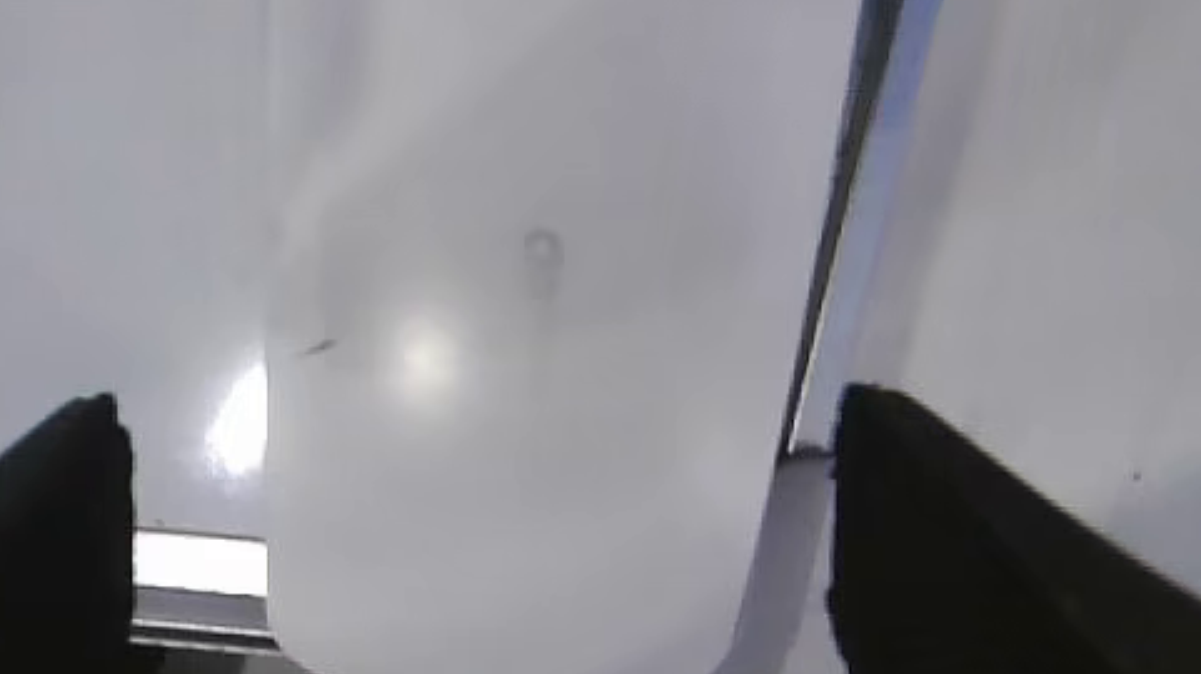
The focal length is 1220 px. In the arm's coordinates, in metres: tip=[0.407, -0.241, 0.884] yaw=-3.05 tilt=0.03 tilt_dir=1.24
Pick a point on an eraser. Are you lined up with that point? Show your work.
Eraser: at (558, 158)
Spot straight below the gripper: (477, 345)
Error right in the image ≈ 0.008 m
Error up in the image ≈ 0.022 m
Image right, in the arm's axes = (cos(yaw), sin(yaw)) = (cos(-3.05), sin(-3.05)) = (-0.996, -0.091)
Image up, in the arm's axes = (-sin(yaw), cos(yaw)) = (0.091, -0.996)
Move = error right × image right + error up × image up = 0.008 × (-0.996, -0.091) + 0.022 × (0.091, -0.996) = (-0.006, -0.023) m
New position = tip + move = (0.407, -0.241) + (-0.006, -0.023) = (0.401, -0.264) m
Length of the move = √((-0.006)² + (-0.023)²) = 0.024 m
Lined up (within 0.02 m)? 0.024 ≥ 0.02, so no
